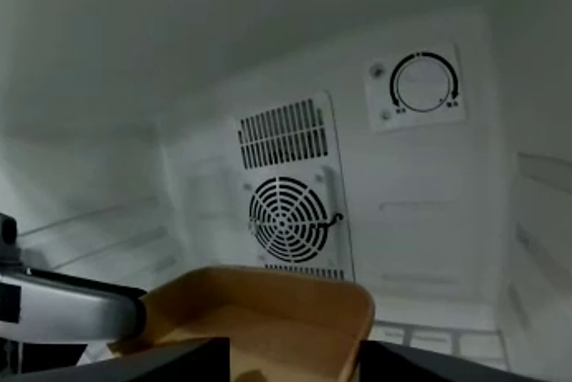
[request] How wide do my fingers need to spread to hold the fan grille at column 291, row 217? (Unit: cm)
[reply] roughly 8.0 centimetres
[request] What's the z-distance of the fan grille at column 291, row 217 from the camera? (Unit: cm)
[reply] 21.1 centimetres.
